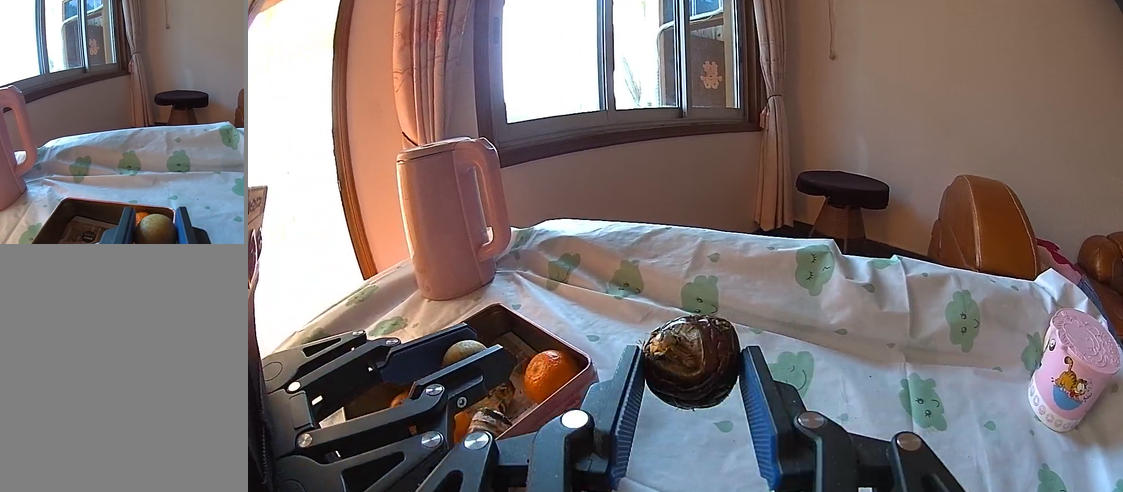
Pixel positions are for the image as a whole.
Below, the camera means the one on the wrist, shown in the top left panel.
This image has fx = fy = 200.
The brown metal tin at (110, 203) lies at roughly 22 centimetres from the camera.
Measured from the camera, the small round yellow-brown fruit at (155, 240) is 9 centimetres away.
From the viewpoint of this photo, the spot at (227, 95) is 218 centimetres away.
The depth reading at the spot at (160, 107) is 247 centimetres.
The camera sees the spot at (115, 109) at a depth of 212 centimetres.
